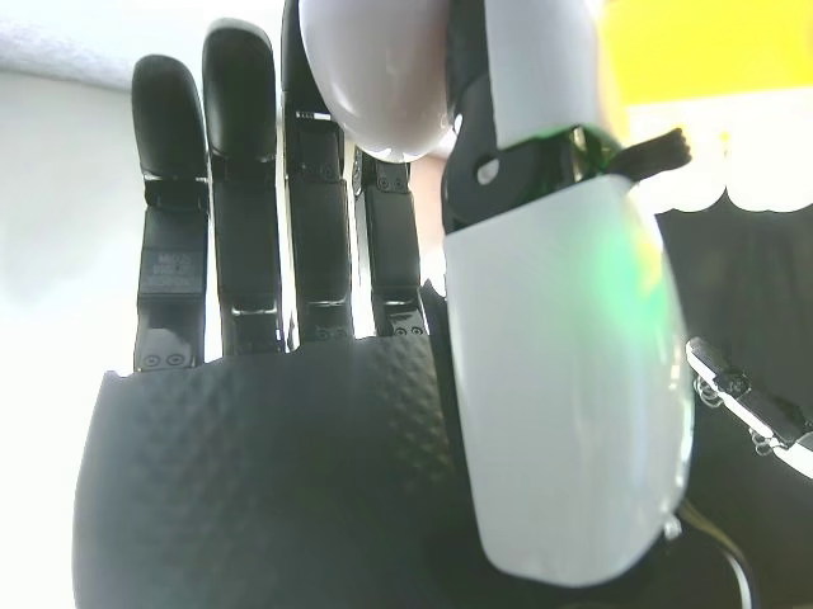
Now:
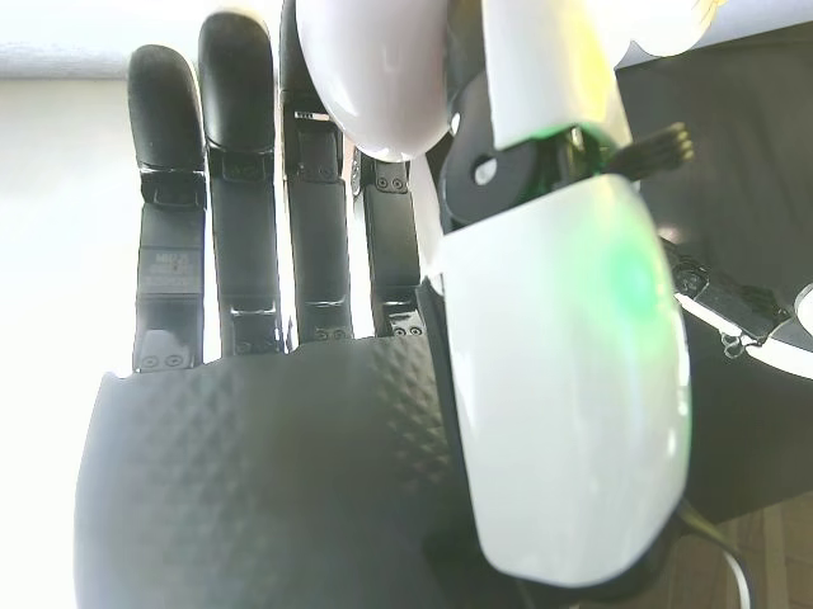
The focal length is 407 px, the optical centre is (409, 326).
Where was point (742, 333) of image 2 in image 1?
[773, 435]
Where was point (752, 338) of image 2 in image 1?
[781, 441]
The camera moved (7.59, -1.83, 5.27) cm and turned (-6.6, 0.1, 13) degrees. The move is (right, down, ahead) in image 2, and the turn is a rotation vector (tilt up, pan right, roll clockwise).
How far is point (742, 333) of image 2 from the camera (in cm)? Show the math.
Match in image 1: (773, 435)
Lens distortion: too large to triangulate
Depth by eye ≈ 24.0 cm
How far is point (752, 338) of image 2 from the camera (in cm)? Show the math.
Match in image 1: (781, 441)
Lens distortion: too large to triangulate
Depth by eye ≈ 23.7 cm
